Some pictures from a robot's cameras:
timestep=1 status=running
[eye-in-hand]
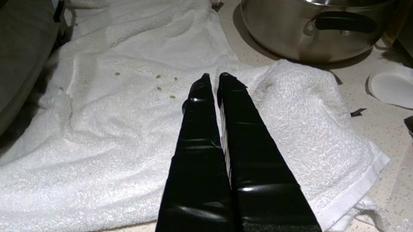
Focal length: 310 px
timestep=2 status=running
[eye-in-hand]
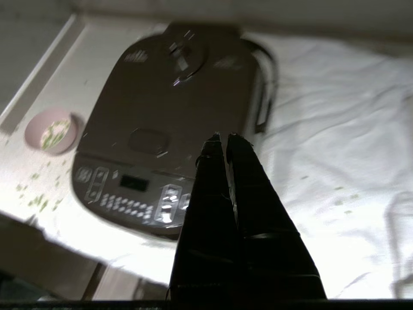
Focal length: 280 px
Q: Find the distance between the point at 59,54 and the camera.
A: Roughly 78.0 centimetres from the viewpoint.
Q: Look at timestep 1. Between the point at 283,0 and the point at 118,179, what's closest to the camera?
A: The point at 118,179, I think.
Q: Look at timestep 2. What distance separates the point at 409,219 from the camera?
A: That's 43.4 centimetres.
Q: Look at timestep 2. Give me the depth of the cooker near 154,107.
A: The cooker near 154,107 sits about 40.8 centimetres away.
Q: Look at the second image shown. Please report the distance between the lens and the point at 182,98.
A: Estimated at 40.1 centimetres.
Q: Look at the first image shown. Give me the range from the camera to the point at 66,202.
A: Around 31.6 centimetres.
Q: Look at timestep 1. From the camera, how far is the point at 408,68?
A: 49.6 centimetres.
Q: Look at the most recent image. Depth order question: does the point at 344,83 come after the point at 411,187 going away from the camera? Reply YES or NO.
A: YES
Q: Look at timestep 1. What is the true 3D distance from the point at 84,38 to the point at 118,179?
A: About 26.7 centimetres apart.
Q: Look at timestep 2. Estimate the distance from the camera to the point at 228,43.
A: 41.8 centimetres from the camera.
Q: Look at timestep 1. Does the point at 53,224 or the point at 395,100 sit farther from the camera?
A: My answer is the point at 395,100.
